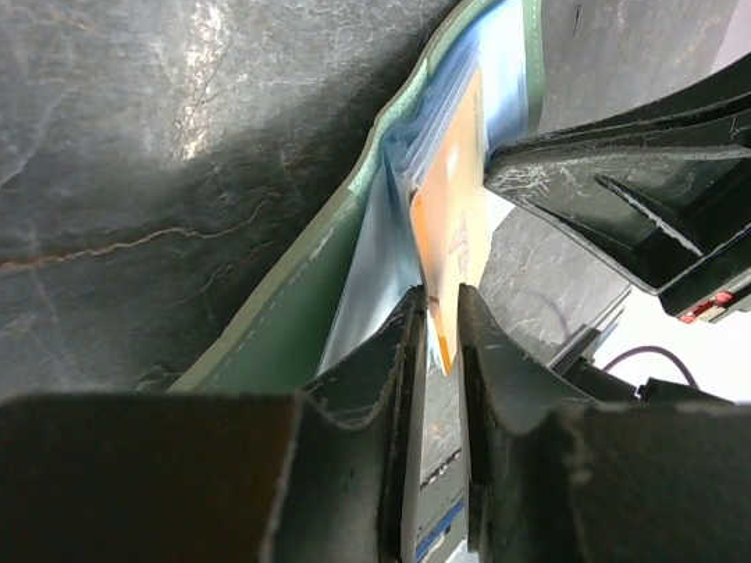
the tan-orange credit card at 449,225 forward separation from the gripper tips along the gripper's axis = 2.1 centimetres.
